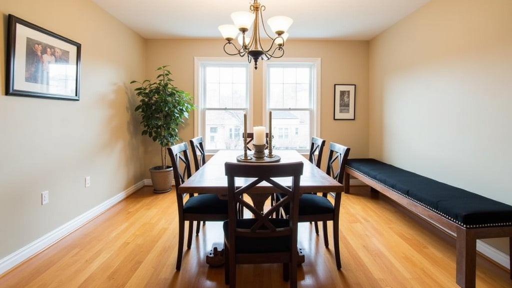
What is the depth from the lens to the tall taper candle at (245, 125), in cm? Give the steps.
Edges: (245, 111), (245, 139)
True size across the line of sight: about 22.0 cm
Apparent size = 139 - 111 = 28 px
Focal length: about 260 px
Depth = focal length * true size / apparent size = 260 * 22.0 / 28 = 204.3 cm
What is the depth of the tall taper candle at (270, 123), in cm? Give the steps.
Edges: (270, 110), (270, 138)
True size across the line of sight: about 22.5 cm
Apparent size = 138 - 110 = 28 px
Depth = focal length * true size / apparent size = 260 * 22.5 / 28 = 208.9 cm
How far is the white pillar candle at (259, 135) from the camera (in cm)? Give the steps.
Edges: (259, 126), (259, 145)
True size across the line of sight: about 15.0 cm
Apparent size = 145 - 126 = 19 px
Depth = focal length * true size / apparent size = 260 * 15.0 / 19 = 205.3 cm
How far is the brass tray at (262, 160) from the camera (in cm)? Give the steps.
Edges: (236, 159), (281, 159)
True size across the line of sight: about 35.9 cm
Apparent size = 281 - 236 = 45 px
Depth = focal length * true size / apparent size = 260 * 35.9 / 45 = 207.4 cm
